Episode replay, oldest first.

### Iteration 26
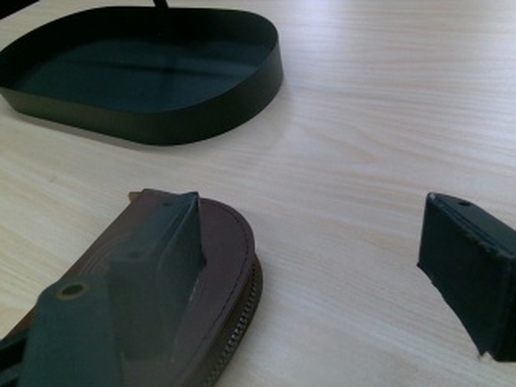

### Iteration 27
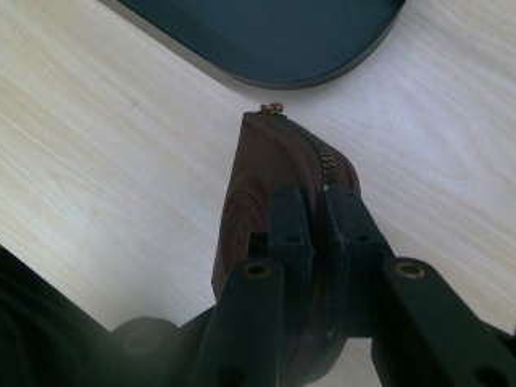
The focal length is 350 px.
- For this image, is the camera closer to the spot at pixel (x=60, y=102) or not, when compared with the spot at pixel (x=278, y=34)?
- no
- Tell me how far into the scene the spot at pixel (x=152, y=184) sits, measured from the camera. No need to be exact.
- 25 centimeters
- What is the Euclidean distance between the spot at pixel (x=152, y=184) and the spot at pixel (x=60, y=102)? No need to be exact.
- 9 centimeters
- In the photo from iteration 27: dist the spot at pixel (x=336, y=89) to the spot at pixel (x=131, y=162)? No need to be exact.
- 15 centimeters
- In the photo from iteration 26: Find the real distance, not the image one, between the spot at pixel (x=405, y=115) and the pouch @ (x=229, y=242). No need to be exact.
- 15 centimeters
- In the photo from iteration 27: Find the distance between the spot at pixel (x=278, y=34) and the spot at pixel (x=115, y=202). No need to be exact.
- 16 centimeters
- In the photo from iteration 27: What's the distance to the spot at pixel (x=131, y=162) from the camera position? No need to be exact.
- 25 centimeters
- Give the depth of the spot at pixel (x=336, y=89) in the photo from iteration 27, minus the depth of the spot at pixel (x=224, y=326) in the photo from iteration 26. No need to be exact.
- 8 centimeters
